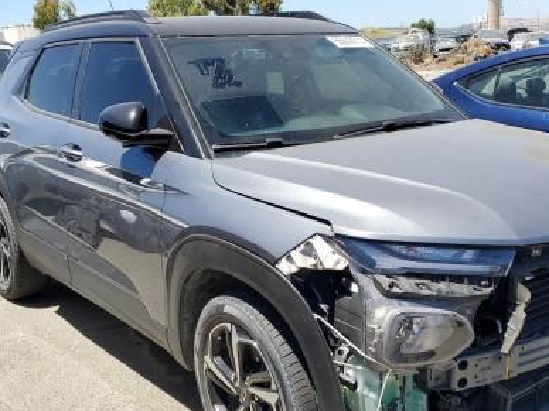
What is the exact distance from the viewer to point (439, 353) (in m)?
2.16

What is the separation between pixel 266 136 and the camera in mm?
3081

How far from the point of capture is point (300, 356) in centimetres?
252

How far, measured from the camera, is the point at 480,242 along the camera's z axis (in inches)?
88.0

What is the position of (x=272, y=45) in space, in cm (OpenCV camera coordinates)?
(-1, -82, 363)

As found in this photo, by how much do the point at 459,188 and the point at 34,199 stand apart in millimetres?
2818

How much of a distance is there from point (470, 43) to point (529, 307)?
1247 inches

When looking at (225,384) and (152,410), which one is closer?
(225,384)

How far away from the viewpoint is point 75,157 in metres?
3.79

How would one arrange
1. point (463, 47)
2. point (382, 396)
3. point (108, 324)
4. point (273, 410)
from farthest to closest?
1. point (463, 47)
2. point (108, 324)
3. point (273, 410)
4. point (382, 396)

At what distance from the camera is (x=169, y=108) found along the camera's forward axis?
3.17 meters

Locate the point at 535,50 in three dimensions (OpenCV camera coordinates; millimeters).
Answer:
(2022, -1206, 5381)

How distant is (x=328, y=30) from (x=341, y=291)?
2.16 m

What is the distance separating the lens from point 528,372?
8.05 feet

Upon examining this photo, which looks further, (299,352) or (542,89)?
(542,89)

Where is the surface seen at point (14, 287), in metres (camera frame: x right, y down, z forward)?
(-1.82, 0.58, 5.07)

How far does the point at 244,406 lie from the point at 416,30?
1970 inches

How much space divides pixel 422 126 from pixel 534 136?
1.77 ft

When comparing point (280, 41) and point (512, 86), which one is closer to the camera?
point (280, 41)

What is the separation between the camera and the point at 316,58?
3.70 meters

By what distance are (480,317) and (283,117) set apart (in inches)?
53.5

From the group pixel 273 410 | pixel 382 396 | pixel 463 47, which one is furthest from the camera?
pixel 463 47

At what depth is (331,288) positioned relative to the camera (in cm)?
236
